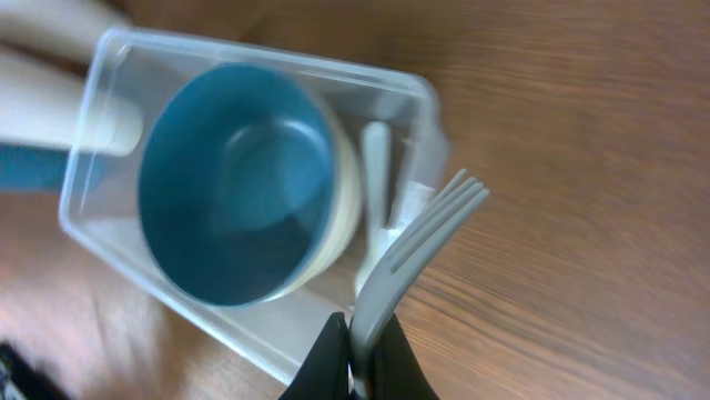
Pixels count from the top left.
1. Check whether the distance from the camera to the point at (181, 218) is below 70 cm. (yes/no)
Yes
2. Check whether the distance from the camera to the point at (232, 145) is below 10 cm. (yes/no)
No
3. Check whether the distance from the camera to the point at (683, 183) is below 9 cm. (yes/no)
No
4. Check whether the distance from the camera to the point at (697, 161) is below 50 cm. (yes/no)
Yes
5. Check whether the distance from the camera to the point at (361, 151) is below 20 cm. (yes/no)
No
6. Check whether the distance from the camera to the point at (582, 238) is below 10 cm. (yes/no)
No
